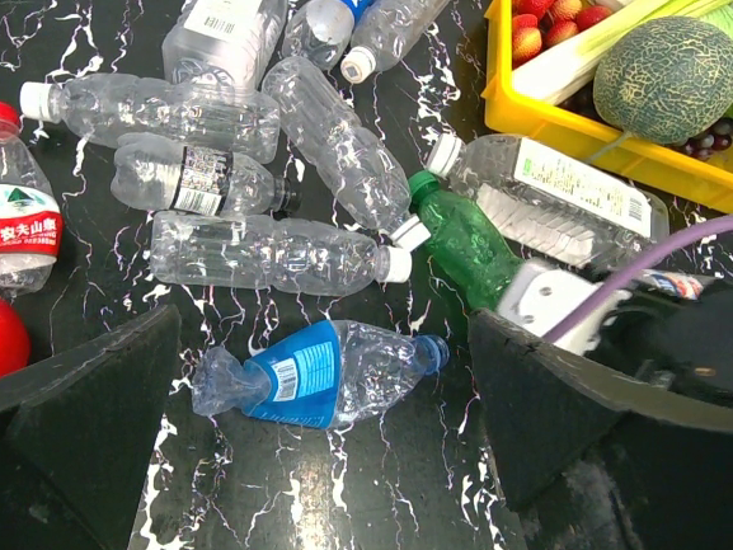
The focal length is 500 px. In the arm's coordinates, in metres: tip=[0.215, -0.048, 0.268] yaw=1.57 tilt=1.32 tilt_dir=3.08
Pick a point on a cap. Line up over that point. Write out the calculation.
Cap: pixel (358, 64)
Going straight down, the gripper lands at: (249, 416)
Gap right in the image ≈ 0.082 m
Gap up in the image ≈ 0.347 m
Image right, in the arm's axes = (cos(yaw), sin(yaw)) = (cos(1.57), sin(1.57)) = (0.001, 1.000)
Image up, in the arm's axes = (-sin(yaw), cos(yaw)) = (-1.000, 0.001)
Move = gap right · image right + gap up · image up = 0.082 · (0.001, 1.000) + 0.347 · (-1.000, 0.001) = (-0.347, 0.082) m
New position = tip + move = (0.215, -0.048) + (-0.347, 0.082) = (-0.132, 0.034) m
Distance to move = √((-0.347)² + 0.082²) = 0.357 m
Lined up to begin with (within 0.02 m)? 0.357 ≥ 0.02, so no
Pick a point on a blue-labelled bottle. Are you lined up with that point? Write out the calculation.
Blue-labelled bottle: pixel (339, 372)
Going straight down, the gripper lands at: (249, 416)
Gap right in the image ≈ 0.061 m
Gap up in the image ≈ 0.031 m
Image right, in the arm's axes = (cos(yaw), sin(yaw)) = (cos(1.57), sin(1.57)) = (0.001, 1.000)
Image up, in the arm's axes = (-sin(yaw), cos(yaw)) = (-1.000, 0.001)
Move = gap right · image right + gap up · image up = 0.061 · (0.001, 1.000) + 0.031 · (-1.000, 0.001) = (-0.031, 0.061) m
New position = tip + move = (0.215, -0.048) + (-0.031, 0.061) = (0.184, 0.013) m
Distance to move = √((-0.031)² + 0.061²) = 0.068 m
Lined up (within 0.02 m)? 0.068 ≥ 0.02, so no
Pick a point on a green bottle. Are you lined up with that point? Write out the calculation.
Green bottle: pixel (466, 243)
Going straight down, the gripper lands at: (249, 416)
Gap right in the image ≈ 0.178 m
Gap up in the image ≈ 0.152 m
Image right, in the arm's axes = (cos(yaw), sin(yaw)) = (cos(1.57), sin(1.57)) = (0.001, 1.000)
Image up, in the arm's axes = (-sin(yaw), cos(yaw)) = (-1.000, 0.001)
Move = gap right · image right + gap up · image up = 0.178 · (0.001, 1.000) + 0.152 · (-1.000, 0.001) = (-0.152, 0.178) m
New position = tip + move = (0.215, -0.048) + (-0.152, 0.178) = (0.063, 0.130) m
Distance to move = √((-0.152)² + 0.178²) = 0.234 m
Lined up (within 0.02 m)? 0.234 ≥ 0.02, so no
